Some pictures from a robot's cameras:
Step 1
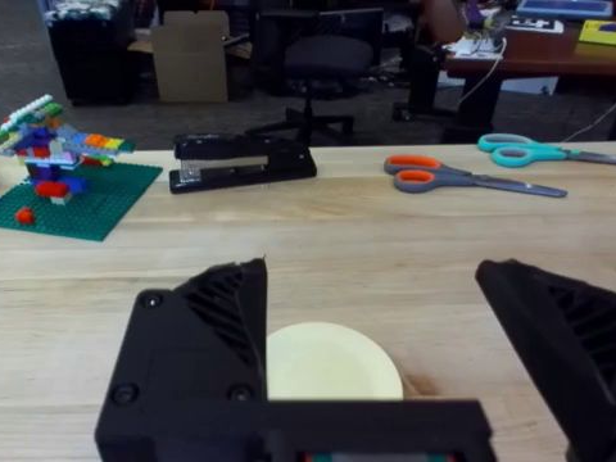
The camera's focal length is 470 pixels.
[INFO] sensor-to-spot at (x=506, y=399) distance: 34.7 cm
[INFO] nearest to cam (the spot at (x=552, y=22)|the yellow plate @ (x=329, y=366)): the yellow plate @ (x=329, y=366)
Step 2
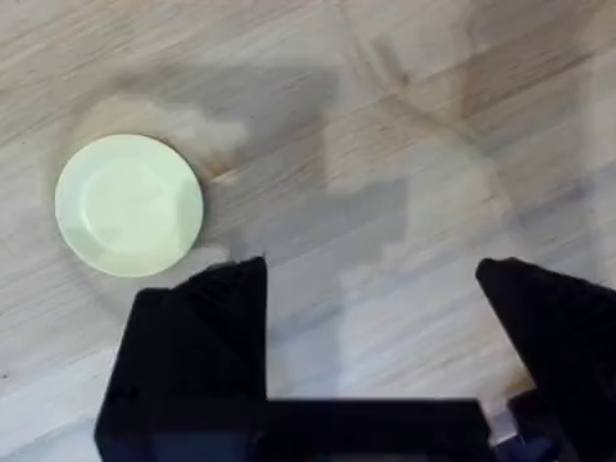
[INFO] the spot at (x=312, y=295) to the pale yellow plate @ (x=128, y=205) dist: 17.4 cm
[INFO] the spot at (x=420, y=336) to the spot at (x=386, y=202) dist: 13.2 cm
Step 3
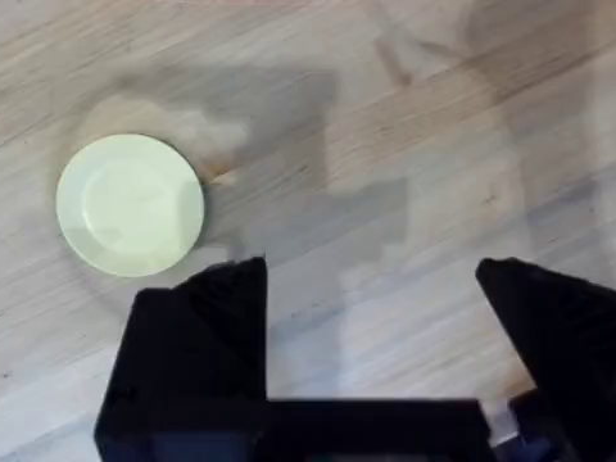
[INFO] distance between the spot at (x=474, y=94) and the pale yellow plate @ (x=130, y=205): 30.1 cm
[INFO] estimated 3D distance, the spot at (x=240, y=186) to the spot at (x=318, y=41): 13.1 cm
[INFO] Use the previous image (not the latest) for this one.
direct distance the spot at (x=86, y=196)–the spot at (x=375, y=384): 30.6 cm
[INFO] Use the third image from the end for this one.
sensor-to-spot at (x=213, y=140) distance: 54.9 cm
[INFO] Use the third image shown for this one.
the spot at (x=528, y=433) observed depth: 47.2 cm
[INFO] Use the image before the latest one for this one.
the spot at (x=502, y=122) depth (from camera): 42.0 cm
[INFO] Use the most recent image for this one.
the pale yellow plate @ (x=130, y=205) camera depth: 36.6 cm
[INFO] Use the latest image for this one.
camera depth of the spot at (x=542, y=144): 43.0 cm
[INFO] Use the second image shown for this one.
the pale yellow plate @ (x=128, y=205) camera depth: 36.5 cm
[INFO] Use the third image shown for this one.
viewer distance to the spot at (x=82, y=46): 34.3 cm
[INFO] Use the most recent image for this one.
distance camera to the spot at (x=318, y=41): 37.6 cm
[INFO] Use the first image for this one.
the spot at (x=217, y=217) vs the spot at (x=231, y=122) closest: the spot at (x=217, y=217)
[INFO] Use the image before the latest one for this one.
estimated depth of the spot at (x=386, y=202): 41.3 cm
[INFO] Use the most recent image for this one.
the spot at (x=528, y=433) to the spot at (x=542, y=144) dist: 27.5 cm
